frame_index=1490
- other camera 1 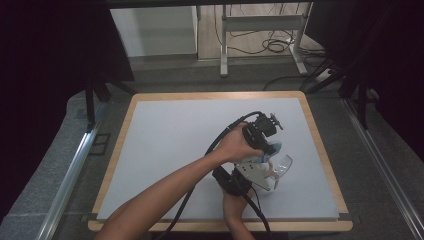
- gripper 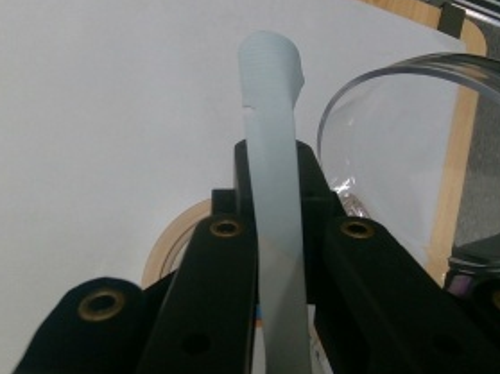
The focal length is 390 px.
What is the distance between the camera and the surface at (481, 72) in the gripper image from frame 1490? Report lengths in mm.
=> The depth is 90 millimeters.
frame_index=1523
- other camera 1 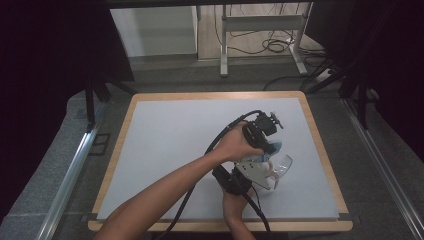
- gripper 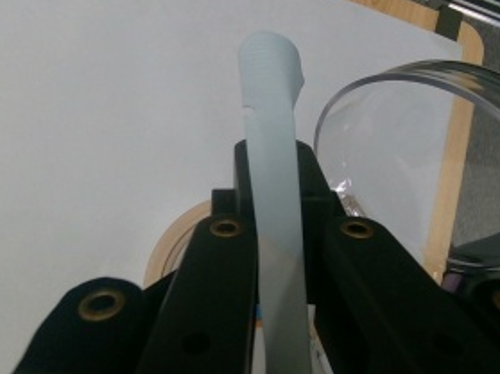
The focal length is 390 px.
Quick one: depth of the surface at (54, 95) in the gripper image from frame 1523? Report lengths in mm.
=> 254 millimeters from the camera.
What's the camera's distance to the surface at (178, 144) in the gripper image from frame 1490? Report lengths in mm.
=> Roughly 256 millimeters.
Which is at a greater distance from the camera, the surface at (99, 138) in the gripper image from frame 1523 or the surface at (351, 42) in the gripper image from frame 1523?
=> I'd go with the surface at (351, 42) in the gripper image from frame 1523.
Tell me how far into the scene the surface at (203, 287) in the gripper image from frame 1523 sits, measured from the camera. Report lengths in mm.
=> Estimated at 64 millimeters.
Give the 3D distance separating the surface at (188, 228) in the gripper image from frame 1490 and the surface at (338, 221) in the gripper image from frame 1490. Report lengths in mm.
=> I get 84 millimeters.
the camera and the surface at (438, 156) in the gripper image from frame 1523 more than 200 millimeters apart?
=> yes
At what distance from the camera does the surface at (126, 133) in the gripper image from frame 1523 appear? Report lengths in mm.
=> 256 millimeters.
